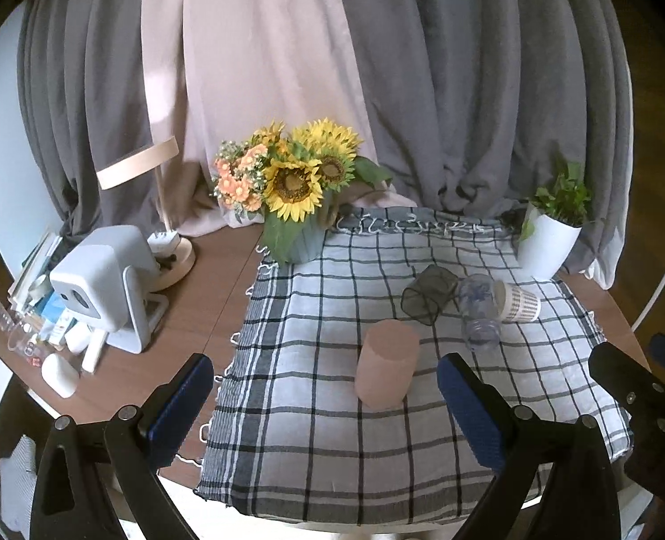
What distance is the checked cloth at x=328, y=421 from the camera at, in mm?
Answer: 305 millimetres
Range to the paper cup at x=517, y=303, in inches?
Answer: 14.8 inches
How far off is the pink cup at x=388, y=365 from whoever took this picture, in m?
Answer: 0.262 metres
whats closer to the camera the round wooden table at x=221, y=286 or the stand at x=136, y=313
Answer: the stand
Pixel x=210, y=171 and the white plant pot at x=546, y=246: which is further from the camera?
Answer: pixel x=210, y=171
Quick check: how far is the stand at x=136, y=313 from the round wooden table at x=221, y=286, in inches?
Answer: 7.4 inches
